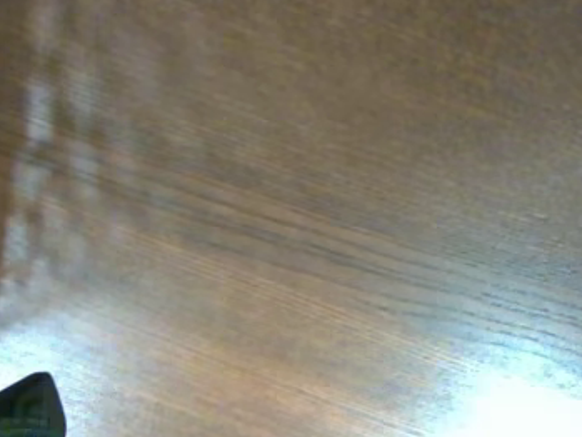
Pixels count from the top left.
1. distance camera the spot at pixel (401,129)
Approx. 8.4 in
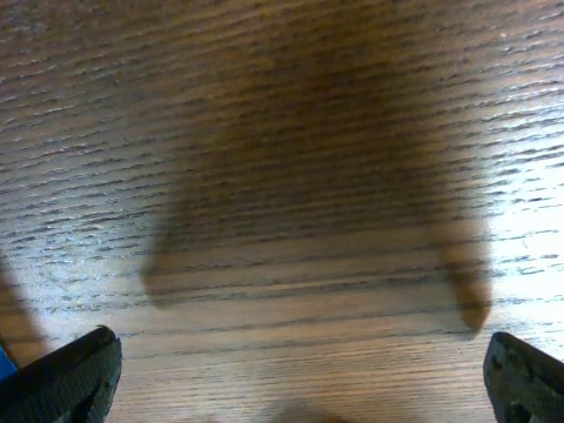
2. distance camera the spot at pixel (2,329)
Approx. 4.5 in
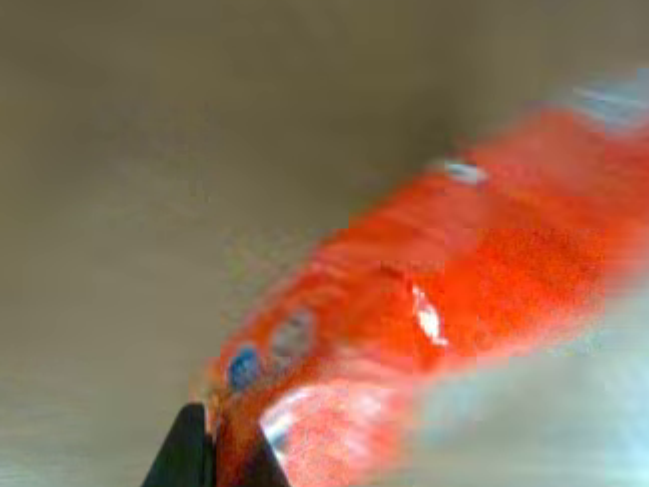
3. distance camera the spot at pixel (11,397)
Approx. 10.0 in
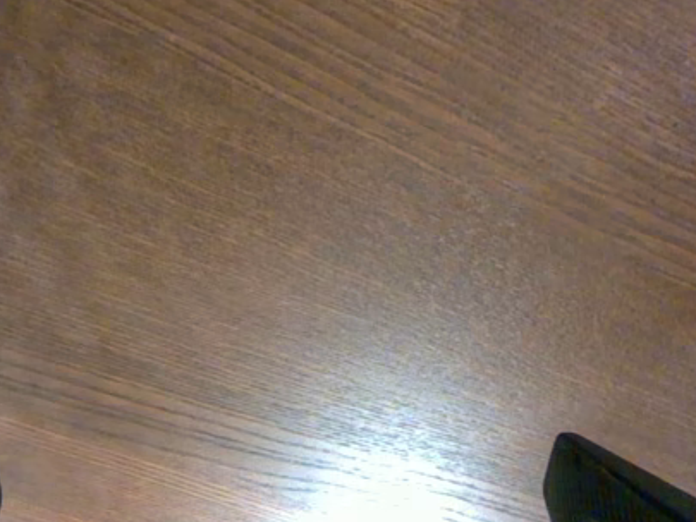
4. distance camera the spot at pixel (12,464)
Approx. 9.5 in
